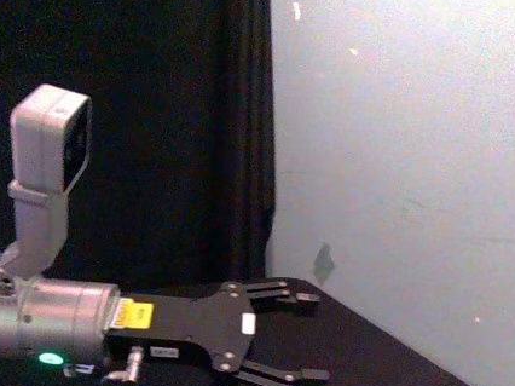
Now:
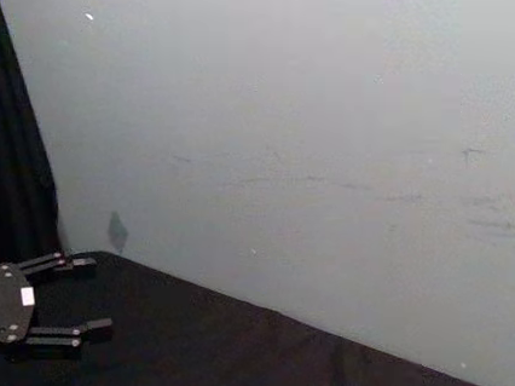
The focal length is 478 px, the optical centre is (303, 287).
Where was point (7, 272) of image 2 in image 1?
[234, 292]
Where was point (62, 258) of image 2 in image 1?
[286, 288]
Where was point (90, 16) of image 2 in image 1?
[353, 51]
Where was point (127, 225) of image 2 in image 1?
[336, 259]
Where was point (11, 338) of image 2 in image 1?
[224, 367]
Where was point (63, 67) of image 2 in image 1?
[313, 98]
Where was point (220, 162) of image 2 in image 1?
[461, 213]
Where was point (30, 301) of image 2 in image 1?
[250, 330]
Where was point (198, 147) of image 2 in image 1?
[439, 192]
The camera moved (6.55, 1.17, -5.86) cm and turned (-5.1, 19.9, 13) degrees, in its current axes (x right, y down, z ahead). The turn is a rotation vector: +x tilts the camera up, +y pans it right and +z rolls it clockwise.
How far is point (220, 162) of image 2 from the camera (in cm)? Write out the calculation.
Match in image 1: (461, 213)
Lens distortion: small
Corrected for the turn = (461, 213) rotated by (5.1, -19.9, -13) degrees = (268, 159)
Parallax in x = 268 - 220 = 48 px
Pixels from centre = 268 - 303 = -35 px
Depth = (focal length * move right - pixels from centre * move ahead) / parallax = (478 * 6.55 - (-35) * (-5.86)) / 48 = (3130.9 - 205.1) / 48 = 2925.8 / 48 = 61.0 cm
